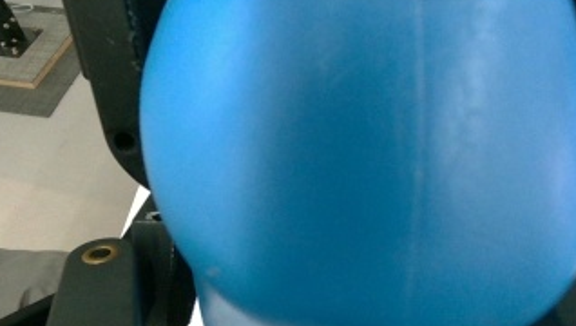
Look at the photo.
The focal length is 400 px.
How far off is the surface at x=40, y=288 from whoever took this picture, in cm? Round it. 31cm.
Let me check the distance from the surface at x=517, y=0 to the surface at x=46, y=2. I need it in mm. 1936mm.
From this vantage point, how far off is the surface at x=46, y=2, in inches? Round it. 61in.
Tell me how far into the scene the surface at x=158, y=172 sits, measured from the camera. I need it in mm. 60mm.
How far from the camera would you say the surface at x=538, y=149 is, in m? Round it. 0.05m.
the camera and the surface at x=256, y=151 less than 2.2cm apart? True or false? False.
